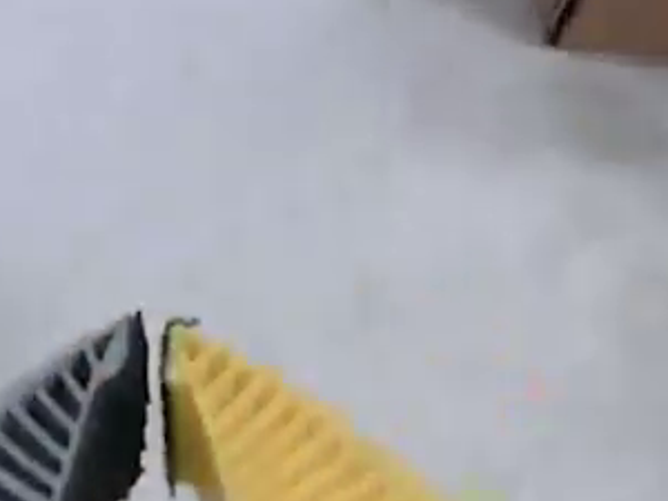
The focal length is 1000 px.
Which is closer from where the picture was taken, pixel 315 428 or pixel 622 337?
pixel 315 428

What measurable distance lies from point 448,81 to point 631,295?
0.198 ft

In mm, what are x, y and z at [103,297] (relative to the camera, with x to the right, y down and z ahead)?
(-48, 10, 207)

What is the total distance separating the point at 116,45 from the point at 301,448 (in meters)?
0.14

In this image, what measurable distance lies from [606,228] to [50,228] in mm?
121

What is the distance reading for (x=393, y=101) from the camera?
9.03 inches

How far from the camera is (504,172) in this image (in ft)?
0.75

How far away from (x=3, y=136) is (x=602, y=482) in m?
0.14

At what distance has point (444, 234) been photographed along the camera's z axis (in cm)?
22.2

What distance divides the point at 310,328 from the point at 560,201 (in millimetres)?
63

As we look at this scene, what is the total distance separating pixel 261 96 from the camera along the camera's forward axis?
225mm

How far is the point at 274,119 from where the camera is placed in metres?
0.22

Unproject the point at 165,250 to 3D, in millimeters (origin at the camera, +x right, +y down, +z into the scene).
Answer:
(-36, 0, 212)

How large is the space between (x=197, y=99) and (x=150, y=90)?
11 mm

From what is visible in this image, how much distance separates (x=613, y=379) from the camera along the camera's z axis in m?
0.22

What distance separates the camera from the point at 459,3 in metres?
0.24

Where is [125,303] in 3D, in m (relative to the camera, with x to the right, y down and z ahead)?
(-0.043, 0.011, 0.208)

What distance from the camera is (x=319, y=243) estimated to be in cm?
21.7

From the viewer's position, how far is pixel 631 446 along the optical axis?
0.702 ft

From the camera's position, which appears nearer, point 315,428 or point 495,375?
point 315,428

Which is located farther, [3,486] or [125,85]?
[125,85]
